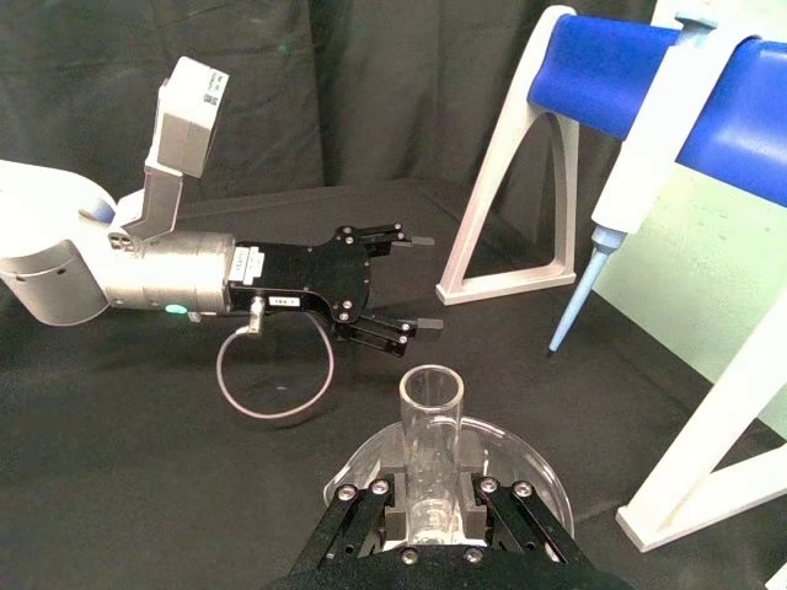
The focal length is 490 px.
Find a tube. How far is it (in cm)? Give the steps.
Pixel: (431, 387)
Opposite edges: (405, 454), (458, 454)
Size in the image = 458 - 405 = 53 px
Physical size ≈ 1.5 cm
Distance from the camera = focal length * physical size / size in the image = 490 * 1.5 / 53 = 13.9 cm
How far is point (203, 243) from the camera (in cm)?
32.4
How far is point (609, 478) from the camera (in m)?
0.350
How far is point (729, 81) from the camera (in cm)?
26.1
